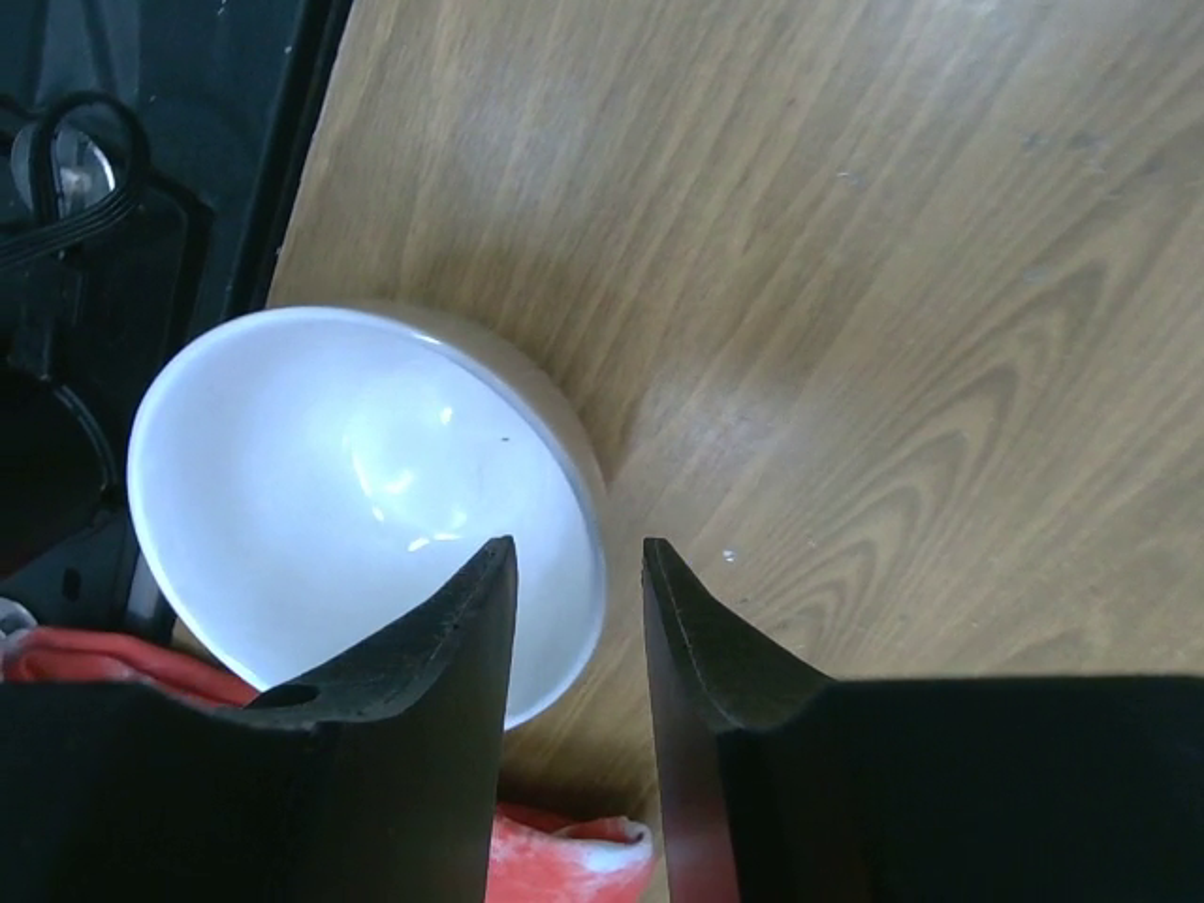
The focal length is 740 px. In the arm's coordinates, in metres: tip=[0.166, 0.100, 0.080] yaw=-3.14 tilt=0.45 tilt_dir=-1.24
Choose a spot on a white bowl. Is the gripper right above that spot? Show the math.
White bowl: at (328, 456)
Spot straight below the gripper: (622, 419)
Error right in the picture: about -0.085 m
Error up in the picture: about -0.011 m
Picture right, in the arm's axes = (cos(yaw), sin(yaw)) = (cos(-3.14), sin(-3.14)) = (-1.000, -0.002)
Picture up, in the arm's axes = (-sin(yaw), cos(yaw)) = (0.002, -1.000)
Move = error right * picture right + error up * picture up = -0.085 * (-1.000, -0.002) + (-0.011) * (0.002, -1.000) = (0.085, 0.011) m
Target = tip + move = (0.166, 0.100) + (0.085, 0.011) = (0.251, 0.111) m
Distance to move = sqrt(0.085^2 + 0.011^2) = 0.086 m
Lined up (within 0.02 m)? 0.086 >= 0.02, so no
